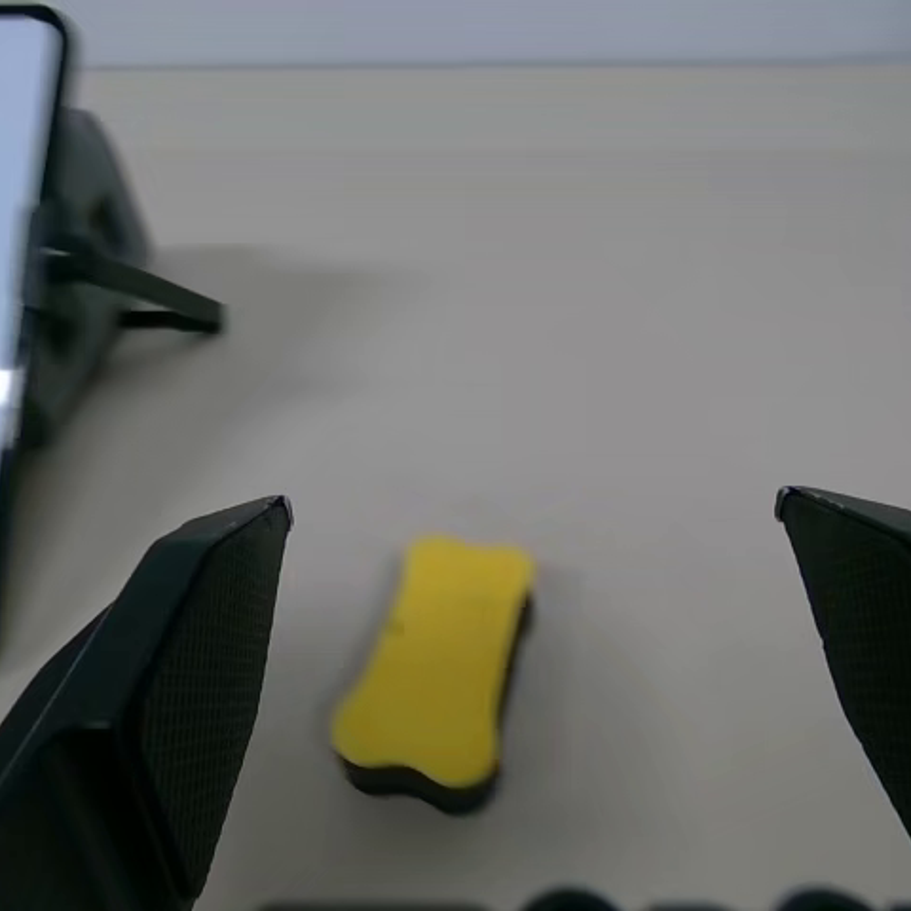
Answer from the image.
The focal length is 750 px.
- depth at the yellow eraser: 16.8 centimetres.
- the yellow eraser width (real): 3.3 centimetres.
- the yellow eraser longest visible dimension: 6.3 centimetres.
